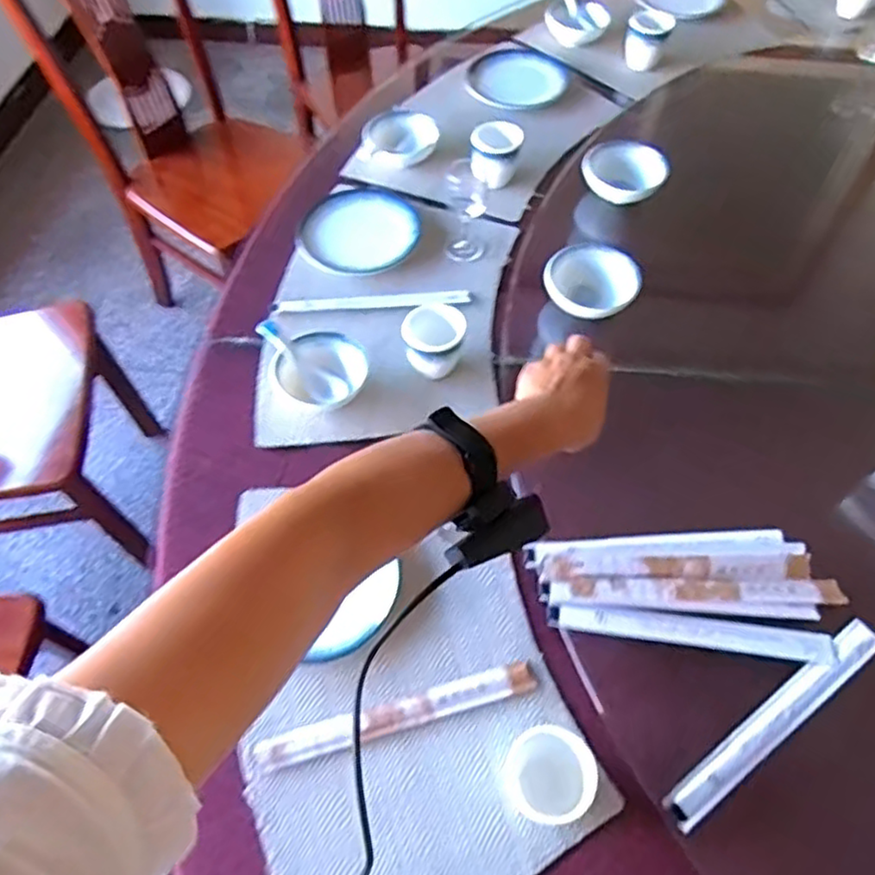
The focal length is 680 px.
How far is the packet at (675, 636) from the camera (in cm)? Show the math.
Edge pixels: (551, 612), (835, 652)
Actual span ≈ 27.7 cm
Span in the image = sqrt((835 - 551)^2 + (652 - 612)^2) = 287 px
Distance = focal length * actual span / span in the image = 680 * 27.7 / 287 = 65.6 cm
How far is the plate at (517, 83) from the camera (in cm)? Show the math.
Edge pixels: (466, 76), (568, 82)
Actual span ≈ 18.3 cm
Span in the image = sqrt((568 - 466)^2 + (82 - 76)^2) = 102 px
Distance = focal length * actual span / span in the image = 680 * 18.3 / 102 = 122.0 cm
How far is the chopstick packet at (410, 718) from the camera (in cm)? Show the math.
Edge pixels: (253, 761), (534, 673)
Actual span ≈ 28.0 cm
Span in the image = sqrt((534 - 253)^2 + (761 - 673)^2) = 294 px
Distance = focal length * actual span / span in the image = 680 * 28.0 / 294 = 64.8 cm
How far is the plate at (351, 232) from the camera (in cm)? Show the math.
Edge pixels: (297, 233), (420, 233)
Actual span ≈ 18.1 cm
Span in the image = 420 - 297 = 123 px
Distance = focal length * actual span / span in the image = 680 * 18.1 / 123 = 100.1 cm
